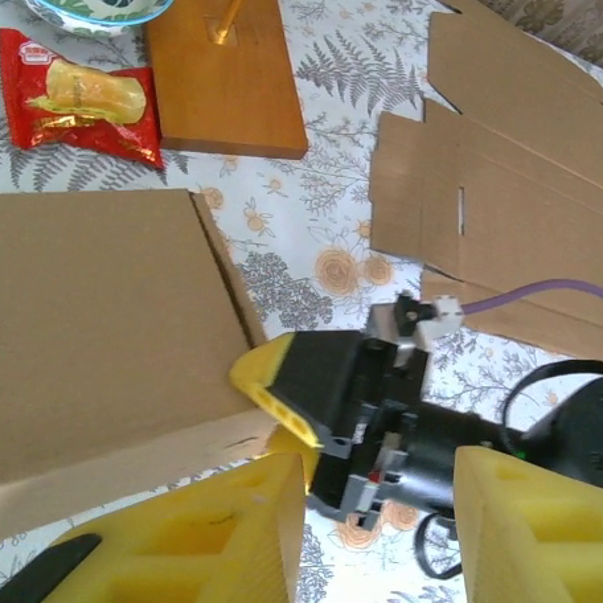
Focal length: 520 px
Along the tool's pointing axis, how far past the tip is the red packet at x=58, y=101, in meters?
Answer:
0.284 meters.
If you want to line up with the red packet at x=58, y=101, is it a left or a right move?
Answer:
Left.
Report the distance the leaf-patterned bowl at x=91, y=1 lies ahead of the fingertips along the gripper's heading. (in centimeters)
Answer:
36.6 centimeters.
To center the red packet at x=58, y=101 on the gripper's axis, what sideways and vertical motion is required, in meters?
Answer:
Left 0.208 meters / up 0.035 meters.
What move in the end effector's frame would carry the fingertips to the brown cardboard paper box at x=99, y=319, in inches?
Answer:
Left 5.5 inches / down 2.2 inches / forward 6.1 inches.
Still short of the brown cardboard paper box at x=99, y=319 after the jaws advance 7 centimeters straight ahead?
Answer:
Yes.
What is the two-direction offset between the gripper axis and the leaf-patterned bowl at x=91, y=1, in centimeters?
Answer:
Left 21.2 centimeters / up 9.7 centimeters.
